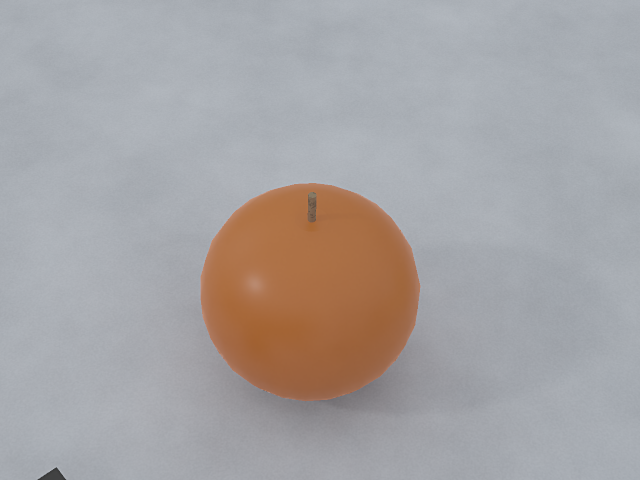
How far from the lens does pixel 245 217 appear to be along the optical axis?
0.280m

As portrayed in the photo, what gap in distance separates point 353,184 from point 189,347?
105 mm

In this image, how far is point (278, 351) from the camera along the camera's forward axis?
0.266m

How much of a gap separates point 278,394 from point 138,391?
5.4 centimetres

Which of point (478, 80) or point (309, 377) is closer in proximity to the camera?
point (309, 377)

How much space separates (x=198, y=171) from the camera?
38.3cm

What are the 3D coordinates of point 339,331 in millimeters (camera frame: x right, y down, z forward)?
(6, 27, 263)

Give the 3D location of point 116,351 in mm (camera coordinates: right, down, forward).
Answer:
(-71, 39, 318)

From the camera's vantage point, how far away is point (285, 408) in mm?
303

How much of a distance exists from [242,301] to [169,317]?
2.78 inches

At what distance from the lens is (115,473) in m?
0.285

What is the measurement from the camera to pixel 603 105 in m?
0.421

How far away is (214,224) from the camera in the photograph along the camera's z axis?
362mm

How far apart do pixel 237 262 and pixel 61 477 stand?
79 mm

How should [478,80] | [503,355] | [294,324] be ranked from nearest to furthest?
[294,324], [503,355], [478,80]

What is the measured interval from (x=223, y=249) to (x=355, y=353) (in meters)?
0.051

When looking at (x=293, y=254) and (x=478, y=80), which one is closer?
(x=293, y=254)

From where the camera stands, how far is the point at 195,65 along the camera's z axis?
0.436 meters

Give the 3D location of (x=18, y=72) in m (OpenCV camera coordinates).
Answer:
(-0.142, -0.079, 0.428)

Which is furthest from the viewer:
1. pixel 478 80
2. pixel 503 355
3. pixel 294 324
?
pixel 478 80

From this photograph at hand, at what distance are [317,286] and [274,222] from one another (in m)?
0.025

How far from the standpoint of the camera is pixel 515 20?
46.9 cm
